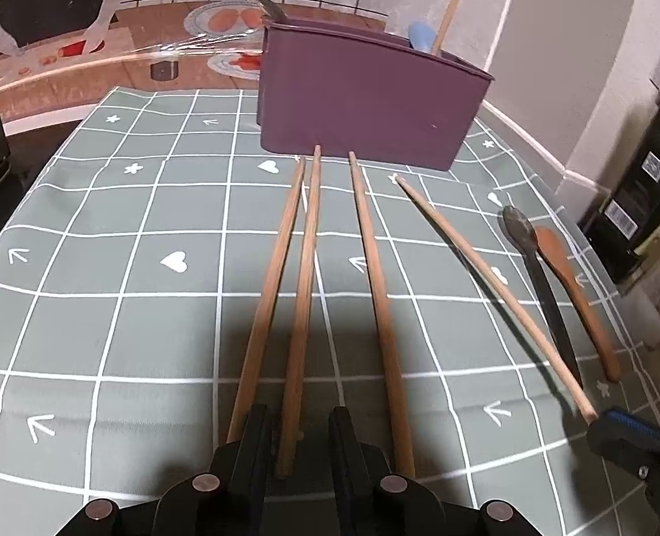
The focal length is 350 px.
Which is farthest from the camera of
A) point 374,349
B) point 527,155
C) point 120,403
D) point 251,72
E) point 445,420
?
point 251,72

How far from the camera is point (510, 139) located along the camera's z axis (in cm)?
35.0

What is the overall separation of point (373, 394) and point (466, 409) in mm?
45

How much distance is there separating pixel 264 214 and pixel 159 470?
0.500ft

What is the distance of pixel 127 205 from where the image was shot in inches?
7.64

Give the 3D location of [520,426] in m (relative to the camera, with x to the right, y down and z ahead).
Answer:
(0.094, 0.071, 0.140)

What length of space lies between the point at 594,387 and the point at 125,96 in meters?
0.487

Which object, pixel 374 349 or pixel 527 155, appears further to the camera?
pixel 527 155

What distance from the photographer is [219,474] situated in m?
0.073

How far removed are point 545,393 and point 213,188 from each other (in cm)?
23.3

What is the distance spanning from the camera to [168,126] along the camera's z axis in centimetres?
28.6

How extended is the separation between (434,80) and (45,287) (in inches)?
11.66

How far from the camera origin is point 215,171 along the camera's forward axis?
234mm

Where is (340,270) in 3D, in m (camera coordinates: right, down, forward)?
(0.005, 0.001, 0.187)

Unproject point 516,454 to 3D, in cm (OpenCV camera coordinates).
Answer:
(8.8, 8.0, 12.8)

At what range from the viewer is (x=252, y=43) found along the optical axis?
339 millimetres

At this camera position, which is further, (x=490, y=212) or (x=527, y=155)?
(x=527, y=155)

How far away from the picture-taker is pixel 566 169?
11.34 inches

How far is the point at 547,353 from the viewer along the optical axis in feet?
0.518

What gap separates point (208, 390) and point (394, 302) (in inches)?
3.99

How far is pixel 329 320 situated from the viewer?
162 millimetres

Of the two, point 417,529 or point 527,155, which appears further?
point 527,155

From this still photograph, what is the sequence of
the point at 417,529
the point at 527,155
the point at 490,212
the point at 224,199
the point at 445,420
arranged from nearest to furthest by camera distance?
the point at 417,529 < the point at 445,420 < the point at 224,199 < the point at 490,212 < the point at 527,155
